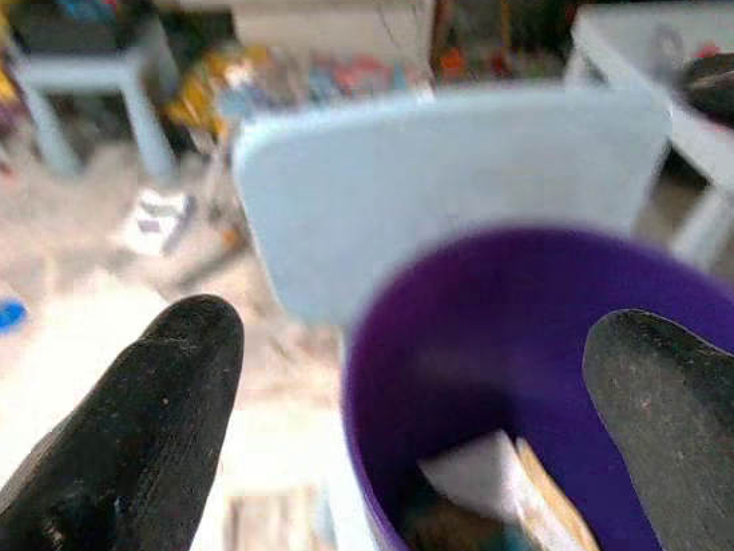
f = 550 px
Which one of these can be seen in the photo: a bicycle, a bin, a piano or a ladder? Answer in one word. Bin
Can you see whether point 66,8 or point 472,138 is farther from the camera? point 66,8
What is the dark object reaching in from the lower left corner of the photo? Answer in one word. Gripper
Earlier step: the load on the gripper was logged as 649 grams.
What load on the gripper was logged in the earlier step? The logged load on the gripper was 649 grams.
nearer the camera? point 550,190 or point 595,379 point 595,379
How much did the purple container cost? I can't tell from the photo how much the purple container cost.
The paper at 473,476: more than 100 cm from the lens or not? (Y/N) N
